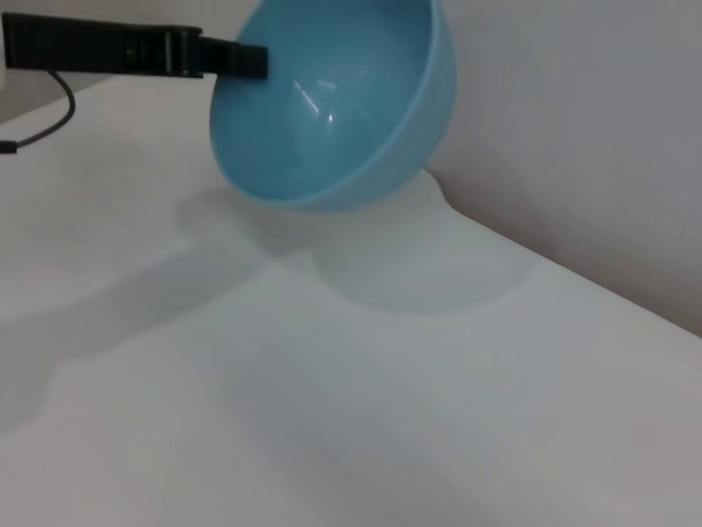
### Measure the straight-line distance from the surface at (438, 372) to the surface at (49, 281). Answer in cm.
29.1

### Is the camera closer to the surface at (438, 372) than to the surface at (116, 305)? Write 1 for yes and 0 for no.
1

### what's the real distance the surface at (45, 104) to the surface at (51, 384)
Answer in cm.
40.5

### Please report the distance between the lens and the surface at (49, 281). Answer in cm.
48.4

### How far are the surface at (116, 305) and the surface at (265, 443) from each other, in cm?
16.5

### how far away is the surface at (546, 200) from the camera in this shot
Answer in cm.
45.6

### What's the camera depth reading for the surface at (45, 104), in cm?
70.3

